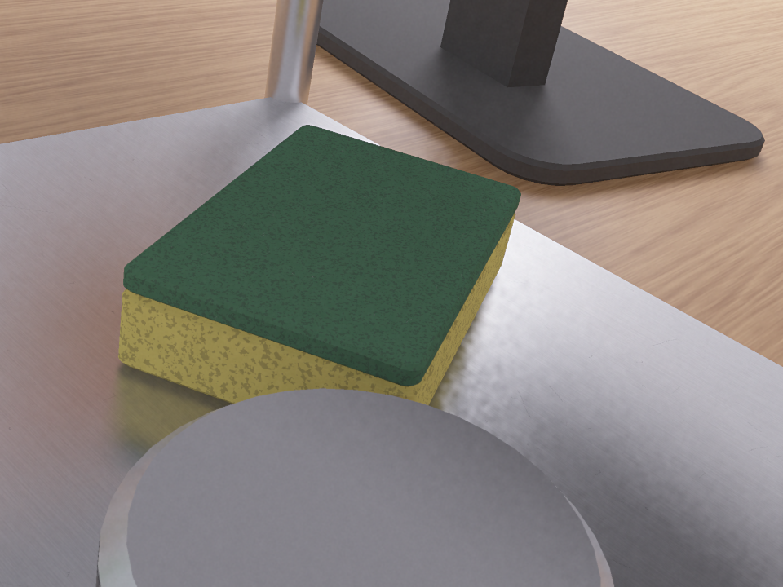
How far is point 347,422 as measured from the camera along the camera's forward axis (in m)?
0.193

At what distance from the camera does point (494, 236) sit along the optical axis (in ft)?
0.949

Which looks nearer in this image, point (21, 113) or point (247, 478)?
point (247, 478)

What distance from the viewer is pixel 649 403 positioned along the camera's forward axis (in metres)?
0.282

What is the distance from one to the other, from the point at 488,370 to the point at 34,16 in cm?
32.8

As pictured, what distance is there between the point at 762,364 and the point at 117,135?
0.227 meters

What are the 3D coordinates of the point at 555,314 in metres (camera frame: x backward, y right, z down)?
(-0.314, 0.049, 0.006)

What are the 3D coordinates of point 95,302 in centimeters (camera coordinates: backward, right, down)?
(-27.5, -7.8, 0.2)

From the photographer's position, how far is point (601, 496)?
0.802 ft

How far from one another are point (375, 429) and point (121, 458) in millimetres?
65

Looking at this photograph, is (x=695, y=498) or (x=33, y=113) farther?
(x=33, y=113)

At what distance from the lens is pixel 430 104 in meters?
0.468

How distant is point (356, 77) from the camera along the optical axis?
19.92 inches

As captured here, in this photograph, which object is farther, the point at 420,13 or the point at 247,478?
the point at 420,13

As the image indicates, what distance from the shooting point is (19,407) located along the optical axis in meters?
0.233

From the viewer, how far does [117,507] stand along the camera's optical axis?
167 mm

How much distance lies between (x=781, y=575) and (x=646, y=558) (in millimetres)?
32
